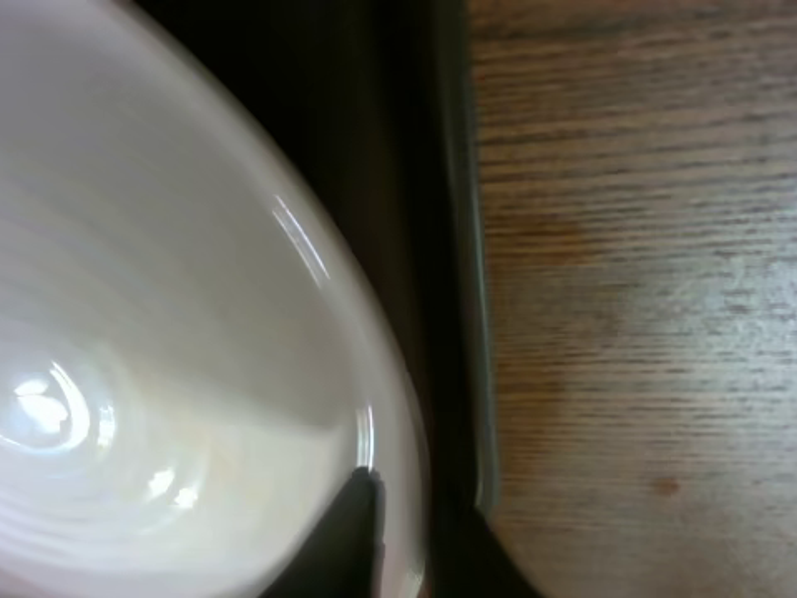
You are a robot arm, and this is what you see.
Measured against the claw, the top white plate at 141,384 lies left.
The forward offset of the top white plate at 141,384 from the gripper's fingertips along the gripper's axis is 2.9 centimetres.
